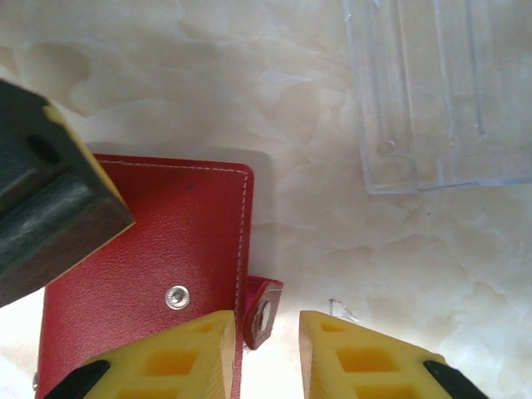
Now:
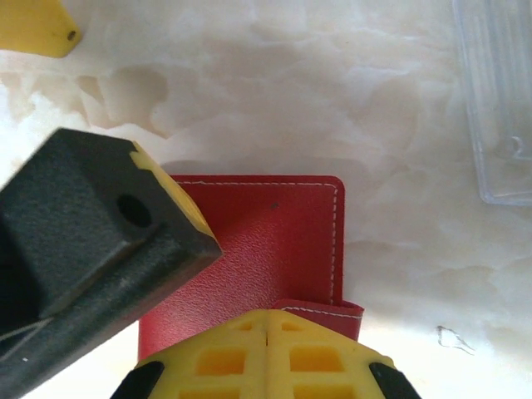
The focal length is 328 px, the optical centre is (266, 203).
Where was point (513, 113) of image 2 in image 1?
[390, 122]
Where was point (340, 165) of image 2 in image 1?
[251, 154]
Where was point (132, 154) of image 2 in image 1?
[44, 108]
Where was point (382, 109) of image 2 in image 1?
[289, 108]
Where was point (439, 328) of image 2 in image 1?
[330, 301]
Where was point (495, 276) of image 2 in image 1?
[375, 255]
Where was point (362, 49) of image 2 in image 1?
[274, 56]
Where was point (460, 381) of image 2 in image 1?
hidden
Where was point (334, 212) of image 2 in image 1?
[244, 196]
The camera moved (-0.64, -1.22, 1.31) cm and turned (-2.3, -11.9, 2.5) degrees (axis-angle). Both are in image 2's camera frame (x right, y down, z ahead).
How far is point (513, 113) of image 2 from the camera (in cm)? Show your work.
In image 1: (390, 122)
Lens distortion: small
Corrected for the turn = (390, 122) rotated by (2.3, 11.9, -2.5) degrees = (473, 90)
Parallax in x = 473 − 513 = -40 px
Pixels from centre = 473 − 266 = 207 px
Depth = (focal length × move right − pixels from centre × move ahead) / parallax = (328 × (-0.64) − 207 × 1.31) / (-40) = (-209.92 − 271.17) / (-40) = -481.09 / (-40) = 12.0 cm
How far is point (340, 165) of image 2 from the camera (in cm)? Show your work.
In image 1: (251, 154)
Lens distortion: small
Corrected for the turn = (251, 154) rotated by (2.3, 11.9, -2.5) degrees = (317, 139)
Parallax in y = 139 − 165 = -26 px
Pixels from centre = 139 − 203 = -64 px
Depth = (focal length × move down − pixels from centre × move ahead) / parallax = (328 × (-1.22) − (-64) × 1.31) / (-26) = (-400.16 − (-83.84)) / (-26) = -316.32 / (-26) = 12.2 cm
